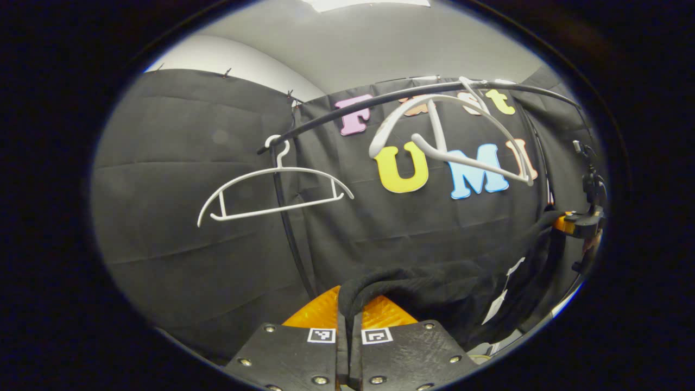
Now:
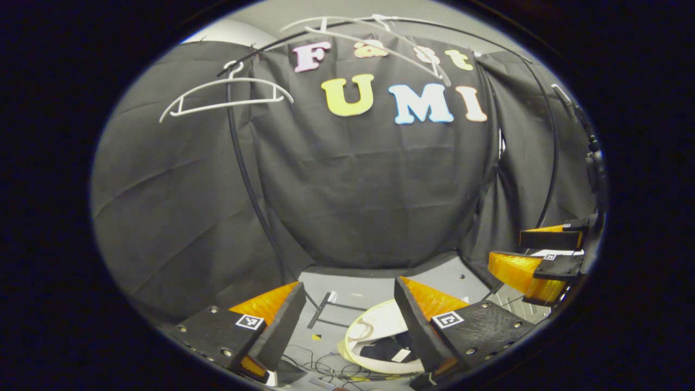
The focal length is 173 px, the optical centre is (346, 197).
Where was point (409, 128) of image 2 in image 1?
[465, 202]
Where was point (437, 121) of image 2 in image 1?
[493, 191]
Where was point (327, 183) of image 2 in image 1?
[382, 263]
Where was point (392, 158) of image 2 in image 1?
[449, 237]
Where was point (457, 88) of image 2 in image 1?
[507, 143]
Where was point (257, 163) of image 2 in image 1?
[308, 237]
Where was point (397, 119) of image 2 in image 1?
[454, 194]
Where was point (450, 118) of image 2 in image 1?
[506, 185]
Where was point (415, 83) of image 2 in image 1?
[468, 146]
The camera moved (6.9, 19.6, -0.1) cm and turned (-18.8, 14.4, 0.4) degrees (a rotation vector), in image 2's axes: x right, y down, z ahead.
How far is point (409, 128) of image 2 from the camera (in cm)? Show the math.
Match in image 1: (465, 202)
Lens distortion: too large to triangulate
Depth ≈ 84.2 cm
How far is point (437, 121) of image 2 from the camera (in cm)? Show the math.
Match in image 1: (493, 191)
Lens distortion: too large to triangulate
Depth ≈ 80.2 cm
